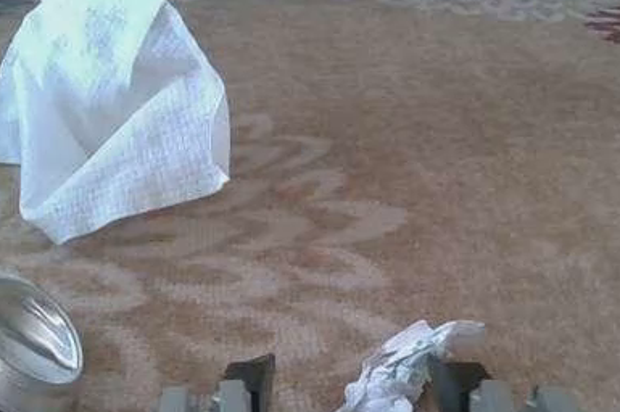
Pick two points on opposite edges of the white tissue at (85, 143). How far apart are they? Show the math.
Physical size ≈ 12.7 cm
Edges: (26, 217), (183, 22)
Size in the image = √((183 − 26)² + (217 − 22)²) = 250 px
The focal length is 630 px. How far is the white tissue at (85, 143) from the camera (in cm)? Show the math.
Distance from the camera = focal length × physical size / size in the image = 630 × 12.7 / 250 = 32.0 cm
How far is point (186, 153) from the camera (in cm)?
30.7
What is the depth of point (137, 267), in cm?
30.4
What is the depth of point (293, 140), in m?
0.421
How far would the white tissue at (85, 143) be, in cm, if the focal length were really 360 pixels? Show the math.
Distance from the camera = focal length × physical size / size in the image = 360 × 12.7 / 250 = 18.3 cm
